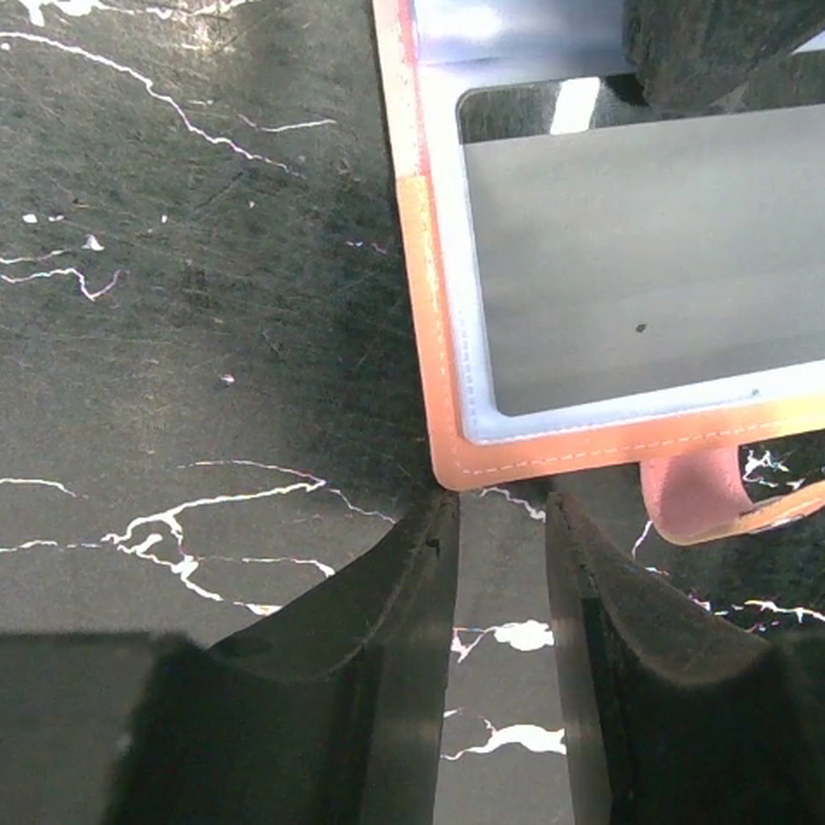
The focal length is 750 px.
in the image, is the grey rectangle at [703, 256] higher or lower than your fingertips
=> higher
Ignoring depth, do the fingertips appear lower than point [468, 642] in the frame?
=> no
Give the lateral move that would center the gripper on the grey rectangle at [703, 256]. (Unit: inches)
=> 1.4 inches right
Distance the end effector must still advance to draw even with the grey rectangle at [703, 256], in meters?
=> 0.022 meters
